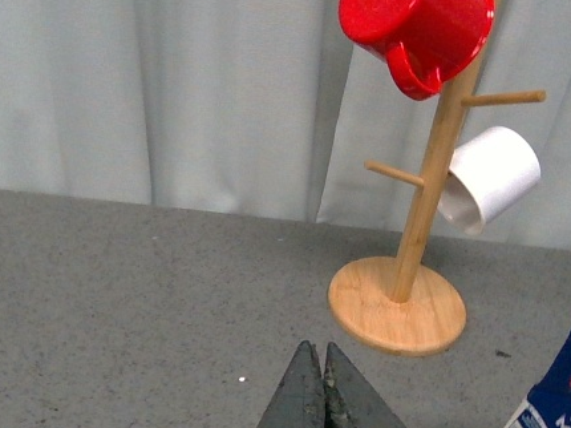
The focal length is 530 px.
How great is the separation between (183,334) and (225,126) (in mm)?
234

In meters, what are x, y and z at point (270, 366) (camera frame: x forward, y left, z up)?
(0.432, 0.013, -0.126)

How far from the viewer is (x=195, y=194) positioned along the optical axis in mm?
626

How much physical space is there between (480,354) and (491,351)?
0.013 m

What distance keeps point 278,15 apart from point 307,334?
0.295 m

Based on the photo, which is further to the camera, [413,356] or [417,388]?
[413,356]

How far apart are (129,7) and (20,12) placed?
0.110 metres

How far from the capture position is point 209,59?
0.544 metres

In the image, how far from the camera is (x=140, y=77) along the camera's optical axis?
0.556 m

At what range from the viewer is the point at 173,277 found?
20.43 inches

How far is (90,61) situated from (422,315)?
1.352ft

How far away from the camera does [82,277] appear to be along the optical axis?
0.506 meters

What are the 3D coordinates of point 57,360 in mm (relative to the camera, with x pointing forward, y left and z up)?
(413, 185, -119)

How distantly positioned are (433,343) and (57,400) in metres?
0.311

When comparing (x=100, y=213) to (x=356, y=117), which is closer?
(x=356, y=117)

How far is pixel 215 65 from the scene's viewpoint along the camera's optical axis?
54.6 cm

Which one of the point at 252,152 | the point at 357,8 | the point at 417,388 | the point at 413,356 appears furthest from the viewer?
the point at 252,152

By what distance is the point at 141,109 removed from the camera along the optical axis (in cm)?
57.4

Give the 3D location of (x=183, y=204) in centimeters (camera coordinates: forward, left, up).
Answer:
(63.5, 12.2, 1.1)

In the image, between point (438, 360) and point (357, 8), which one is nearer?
point (357, 8)

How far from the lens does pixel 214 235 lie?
1.925ft

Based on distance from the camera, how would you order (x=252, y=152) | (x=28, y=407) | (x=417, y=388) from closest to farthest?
(x=28, y=407), (x=417, y=388), (x=252, y=152)

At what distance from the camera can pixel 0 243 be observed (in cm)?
54.0
